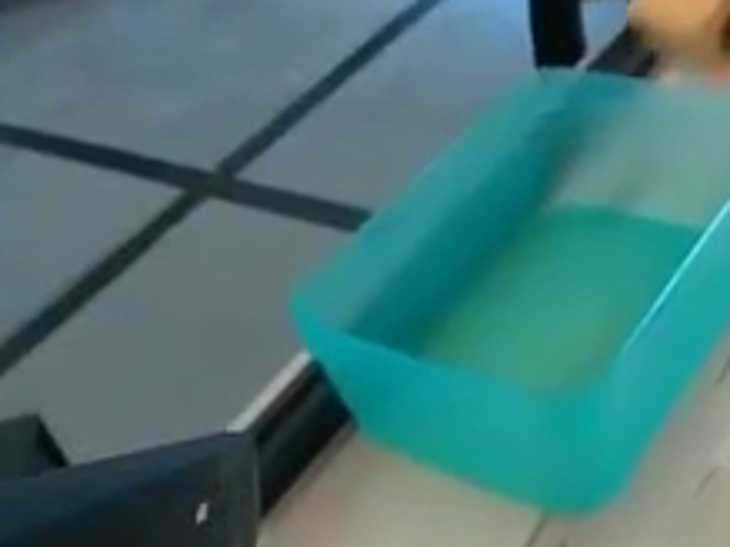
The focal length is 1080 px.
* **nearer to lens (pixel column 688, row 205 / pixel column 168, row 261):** pixel column 688, row 205
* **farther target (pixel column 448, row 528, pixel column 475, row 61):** pixel column 475, row 61
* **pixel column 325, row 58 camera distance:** 2.63 meters
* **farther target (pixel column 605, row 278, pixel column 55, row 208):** pixel column 55, row 208
